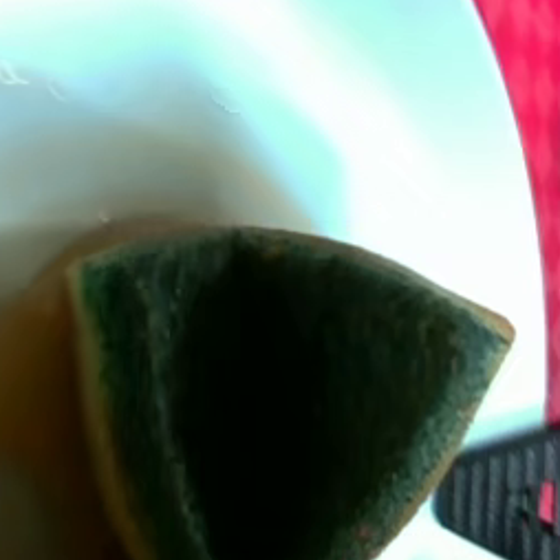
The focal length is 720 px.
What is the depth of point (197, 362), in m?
0.077
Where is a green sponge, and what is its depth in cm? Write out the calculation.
Pixel: (287, 364)
Endpoints: (78, 338), (413, 510)
Size in pixels = √((413 - 78)² + (510 - 338)²) = 377 px
True size ≈ 4.1 cm
Distance from the camera = focal length × true size / size in pixels = 720 × 4.1 / 377 = 7.8 cm
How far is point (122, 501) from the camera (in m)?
0.073
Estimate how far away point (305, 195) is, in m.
0.112
